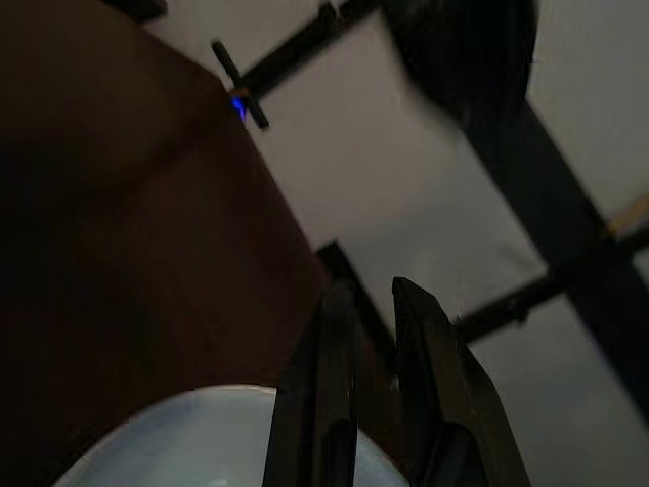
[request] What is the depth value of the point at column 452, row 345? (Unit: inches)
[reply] 3.2 inches
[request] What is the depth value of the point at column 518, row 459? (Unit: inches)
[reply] 2.4 inches
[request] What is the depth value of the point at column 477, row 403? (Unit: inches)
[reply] 2.8 inches
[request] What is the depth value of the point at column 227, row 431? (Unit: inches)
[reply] 7.6 inches
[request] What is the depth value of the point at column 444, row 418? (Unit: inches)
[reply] 2.6 inches
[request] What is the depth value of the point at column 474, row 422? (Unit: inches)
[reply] 2.6 inches
